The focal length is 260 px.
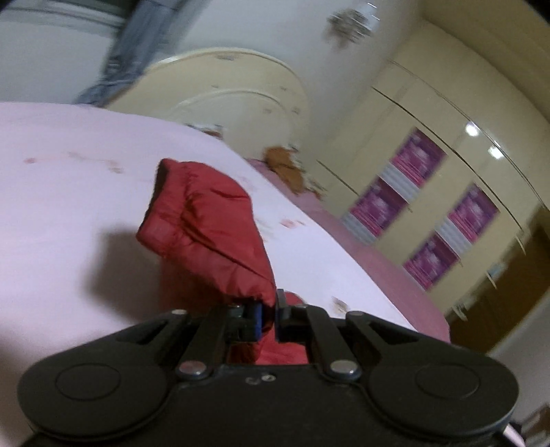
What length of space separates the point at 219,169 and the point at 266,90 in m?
0.91

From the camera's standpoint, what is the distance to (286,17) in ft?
3.13

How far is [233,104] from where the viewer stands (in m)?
1.13

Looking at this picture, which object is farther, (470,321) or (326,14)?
(470,321)

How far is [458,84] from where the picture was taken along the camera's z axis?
63.82 inches

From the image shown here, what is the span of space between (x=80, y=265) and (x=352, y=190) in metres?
2.43

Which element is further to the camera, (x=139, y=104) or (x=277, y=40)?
(x=277, y=40)

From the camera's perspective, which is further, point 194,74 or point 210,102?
point 210,102

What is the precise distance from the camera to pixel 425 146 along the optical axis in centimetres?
194.8

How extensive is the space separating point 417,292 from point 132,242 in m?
2.00

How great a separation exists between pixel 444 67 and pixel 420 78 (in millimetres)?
322

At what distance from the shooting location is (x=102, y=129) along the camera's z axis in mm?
379

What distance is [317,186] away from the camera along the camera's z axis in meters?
2.47

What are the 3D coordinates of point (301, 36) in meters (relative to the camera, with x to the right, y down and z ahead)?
(0.186, -1.088, 1.124)

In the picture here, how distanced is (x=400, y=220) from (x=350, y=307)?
206.9 cm

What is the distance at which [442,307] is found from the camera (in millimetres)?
2056

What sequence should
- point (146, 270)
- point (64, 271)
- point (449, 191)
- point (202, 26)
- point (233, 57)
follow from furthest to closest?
point (449, 191)
point (233, 57)
point (202, 26)
point (146, 270)
point (64, 271)

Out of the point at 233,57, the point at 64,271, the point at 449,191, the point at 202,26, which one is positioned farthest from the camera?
the point at 449,191

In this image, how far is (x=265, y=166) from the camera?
1.65 metres

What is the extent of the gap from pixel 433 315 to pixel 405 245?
80.4cm

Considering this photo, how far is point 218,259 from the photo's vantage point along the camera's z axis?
12.1 cm

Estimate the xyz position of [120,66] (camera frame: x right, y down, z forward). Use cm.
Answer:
(-49.7, -55.3, 62.0)

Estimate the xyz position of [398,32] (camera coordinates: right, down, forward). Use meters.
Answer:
(1.197, -1.847, 1.601)
